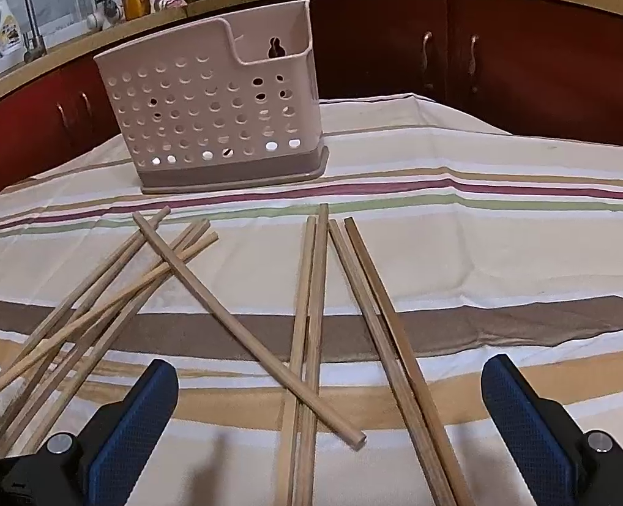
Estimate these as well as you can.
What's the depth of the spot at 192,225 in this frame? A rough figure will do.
Around 28 centimeters.
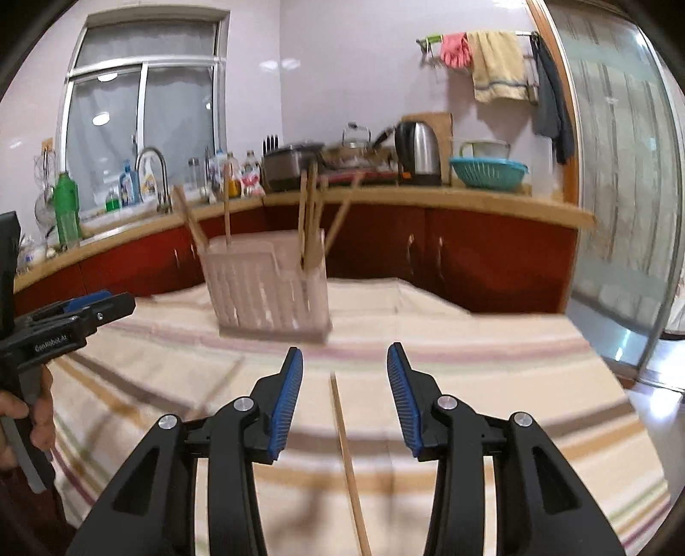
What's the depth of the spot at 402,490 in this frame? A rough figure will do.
Around 16 centimeters.
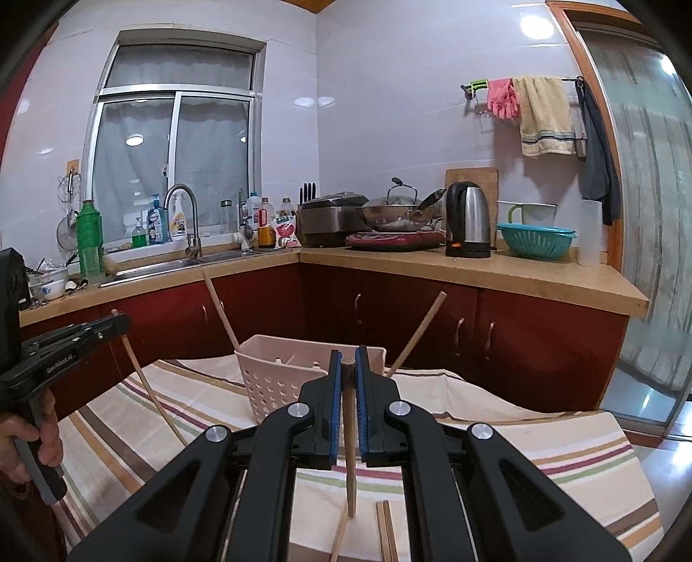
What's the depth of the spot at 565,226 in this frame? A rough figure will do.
Around 75 centimeters.
